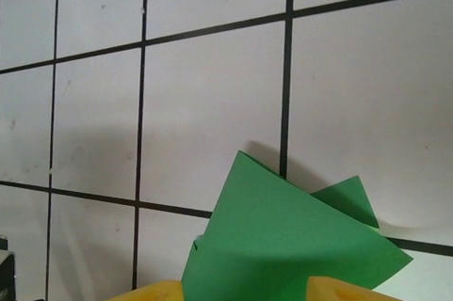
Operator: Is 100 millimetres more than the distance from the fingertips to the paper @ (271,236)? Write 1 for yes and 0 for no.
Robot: 1
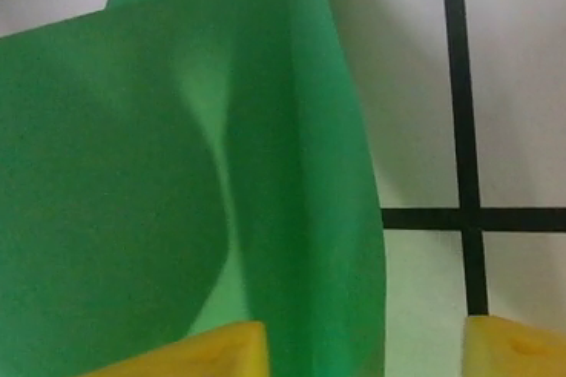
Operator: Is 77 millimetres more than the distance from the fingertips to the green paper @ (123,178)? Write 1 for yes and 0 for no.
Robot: 1
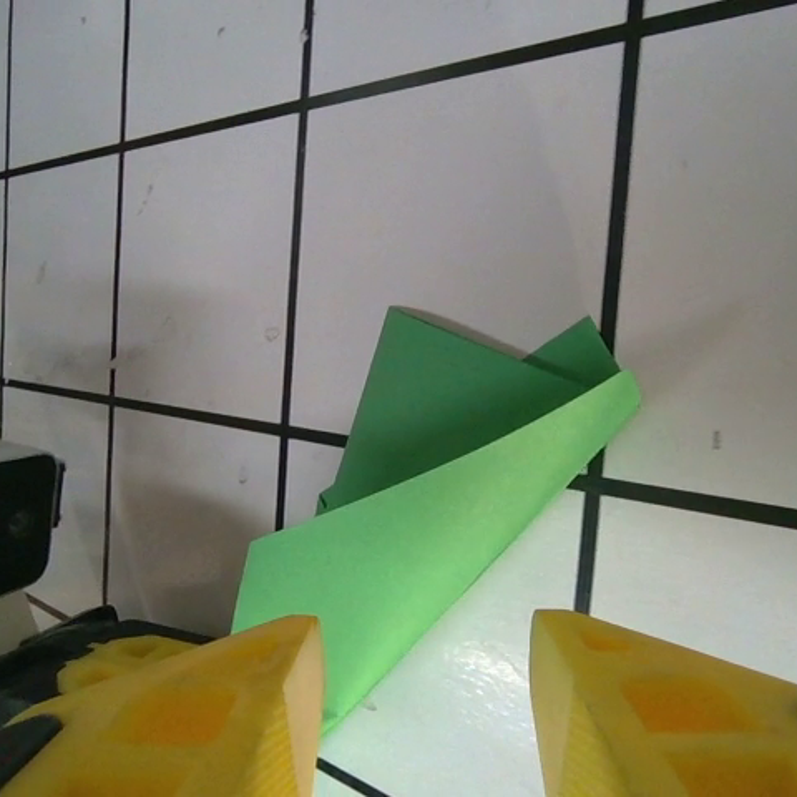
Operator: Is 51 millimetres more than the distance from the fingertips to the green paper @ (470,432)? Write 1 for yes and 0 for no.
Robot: 0
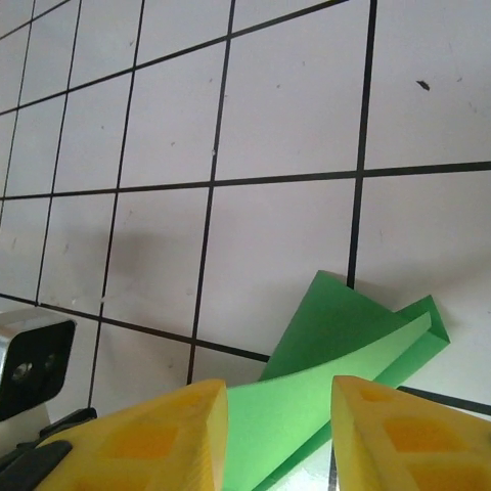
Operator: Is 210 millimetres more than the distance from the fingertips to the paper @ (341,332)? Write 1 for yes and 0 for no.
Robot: 1
